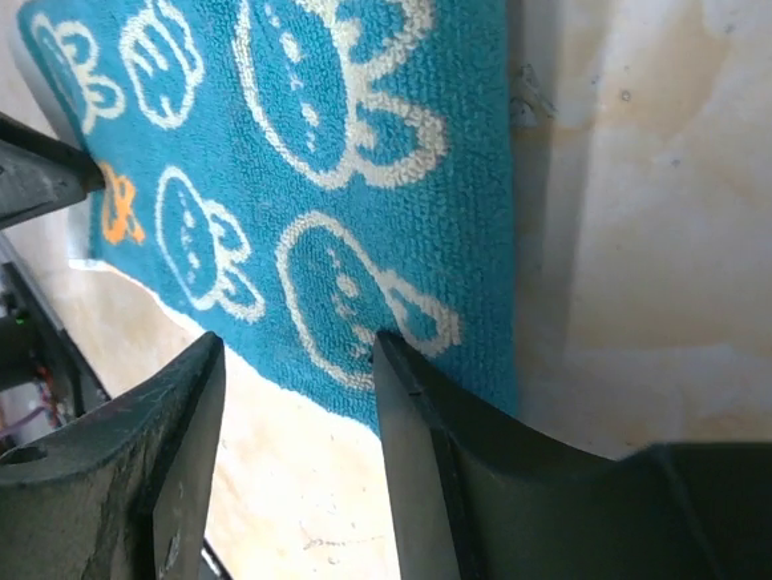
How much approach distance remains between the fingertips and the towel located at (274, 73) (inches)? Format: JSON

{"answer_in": 1.8}

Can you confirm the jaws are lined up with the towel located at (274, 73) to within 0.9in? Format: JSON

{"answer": false}

